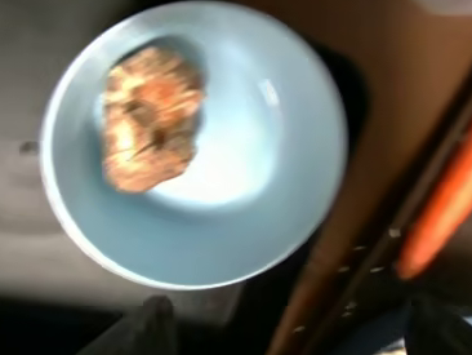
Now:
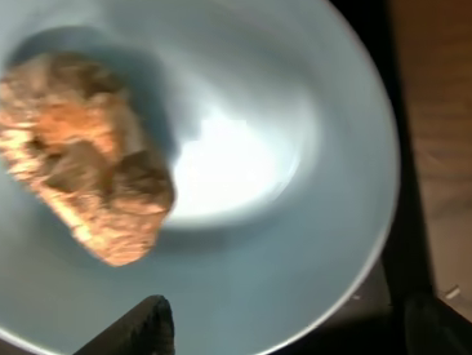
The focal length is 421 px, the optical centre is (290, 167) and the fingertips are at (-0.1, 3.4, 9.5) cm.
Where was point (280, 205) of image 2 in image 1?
[223, 214]
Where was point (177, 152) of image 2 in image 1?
[195, 148]
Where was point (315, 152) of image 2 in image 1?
[257, 194]
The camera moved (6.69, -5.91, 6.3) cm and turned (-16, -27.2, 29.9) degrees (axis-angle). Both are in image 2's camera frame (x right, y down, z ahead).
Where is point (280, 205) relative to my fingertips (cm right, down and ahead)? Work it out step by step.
Match in image 1: (223, 214)
Lens distortion: small
Corrected for the turn = (223, 214) rotated by (16, 27.2, -29.9) degrees = (423, 73)
Parallax in x = 423 − 280 = 143 px
Pixels from centre = 423 − 290 = 133 px
Depth = (focal length × move right − pixels from centre × move ahead) / parallax = (421 × 6.69 − 133 × 6.3) / 143 = (2816.49 − 837.9) / 143 = 1978.59 / 143 = 13.8 cm
Right of the camera = (x − centre x) × depth / focal length = (280 − 290) × 13.8 / 421 = -0.3 cm
Down from the camera = (y − centre y) × depth / focal length = (205 − 167) × 13.8 / 421 = 1.2 cm
Offset = (right, down, depth) − fingertips = (-0.3, 1.2, 13.8) − (-0.1, 3.4, 9.5) = (-0.2, -2.2, 4.3) cm
Between the fingers? no
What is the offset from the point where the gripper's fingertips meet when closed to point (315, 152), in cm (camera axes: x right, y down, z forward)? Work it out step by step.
Match in image 1: (257, 194)
Lens distortion: small
Corrected for the turn = (257, 194) rotated by (16, 27.2, -29.9) degrees = (446, 34)
Parallax in x = 446 − 315 = 131 px
Pixels from centre = 446 − 290 = 156 px
Depth = (focal length × move right − pixels from centre × move ahead) / parallax = (421 × 6.69 − 156 × 6.3) / 131 = (2816.49 − 982.8) / 131 = 1833.69 / 131 = 14.0 cm
Right of the camera = (x − centre x) × depth / focal length = (315 − 290) × 14.0 / 421 = 0.8 cm
Down from the camera = (y − centre y) × depth / focal length = (152 − 167) × 14.0 / 421 = -0.5 cm
Offset = (right, down, depth) − fingertips = (0.8, -0.5, 14.0) − (-0.1, 3.4, 9.5) = (0.9, -3.9, 4.5) cm
Between the fingers? no
